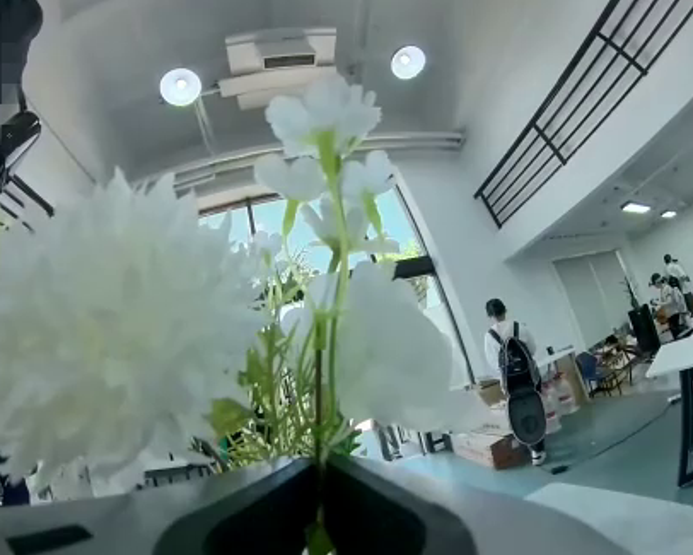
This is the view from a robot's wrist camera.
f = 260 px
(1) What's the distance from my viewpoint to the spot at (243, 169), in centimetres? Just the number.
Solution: 403
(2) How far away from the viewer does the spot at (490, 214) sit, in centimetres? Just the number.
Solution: 441
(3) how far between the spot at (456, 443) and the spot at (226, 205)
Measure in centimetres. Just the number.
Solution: 498
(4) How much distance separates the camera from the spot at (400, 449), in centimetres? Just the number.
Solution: 307
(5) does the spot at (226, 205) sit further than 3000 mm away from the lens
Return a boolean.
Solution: true
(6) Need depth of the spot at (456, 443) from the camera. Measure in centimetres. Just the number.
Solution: 258
